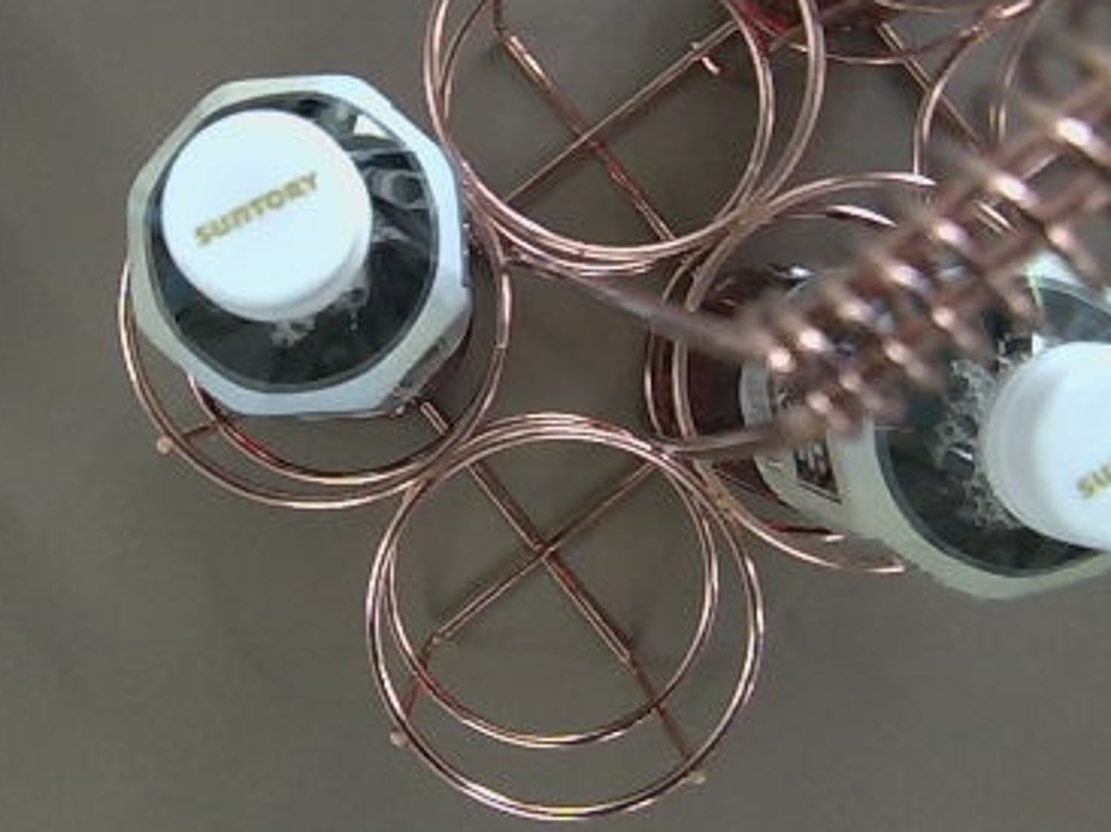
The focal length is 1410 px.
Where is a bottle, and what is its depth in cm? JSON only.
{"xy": [301, 282], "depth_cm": 23.5}
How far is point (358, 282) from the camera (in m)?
0.247
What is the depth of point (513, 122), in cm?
41.4
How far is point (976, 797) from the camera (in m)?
0.410
